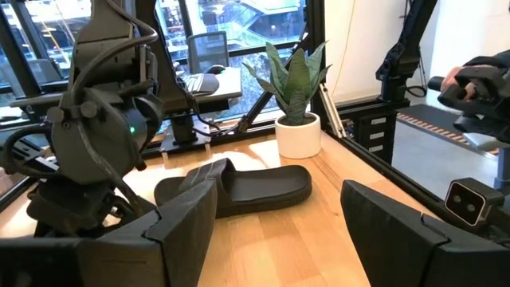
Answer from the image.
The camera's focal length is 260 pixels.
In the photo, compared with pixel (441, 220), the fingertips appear higher.
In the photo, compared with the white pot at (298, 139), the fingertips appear lower.
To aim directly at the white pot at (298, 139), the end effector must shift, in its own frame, down.
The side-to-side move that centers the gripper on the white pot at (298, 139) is 7.3cm to the right.
